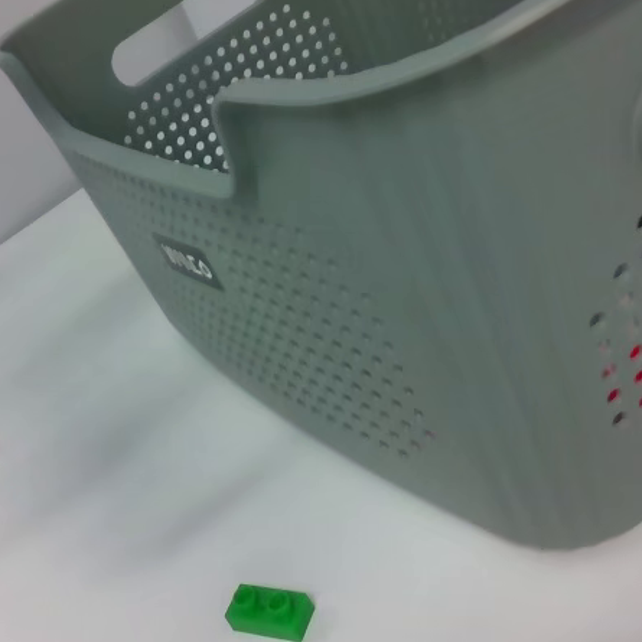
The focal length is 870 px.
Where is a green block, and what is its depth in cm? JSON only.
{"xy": [267, 612], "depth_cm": 33.9}
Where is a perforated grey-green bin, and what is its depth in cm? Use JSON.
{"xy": [427, 251], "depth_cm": 23.1}
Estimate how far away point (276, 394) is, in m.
0.40
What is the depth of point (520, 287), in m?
0.23
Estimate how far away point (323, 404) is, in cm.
35.2
